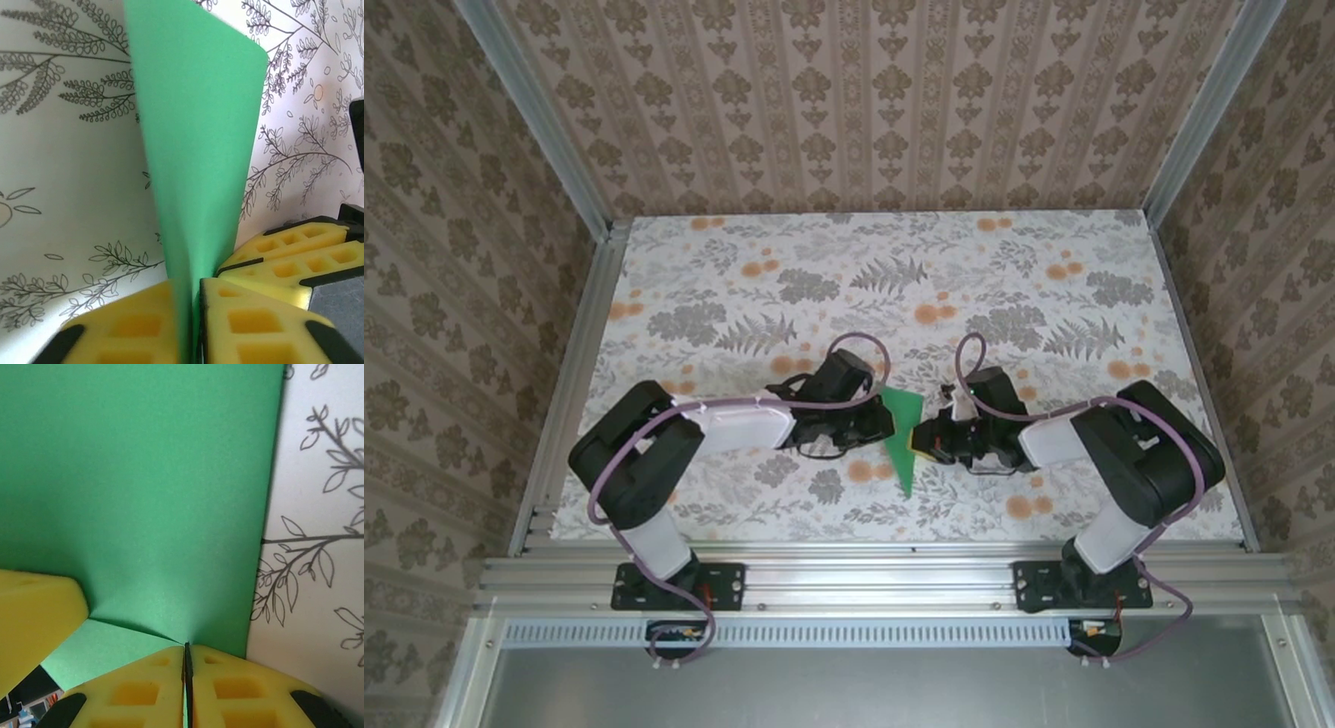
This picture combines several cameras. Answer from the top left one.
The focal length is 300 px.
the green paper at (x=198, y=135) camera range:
0.099 m
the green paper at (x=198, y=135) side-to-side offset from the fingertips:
0.001 m right
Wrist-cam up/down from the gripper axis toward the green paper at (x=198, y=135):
up
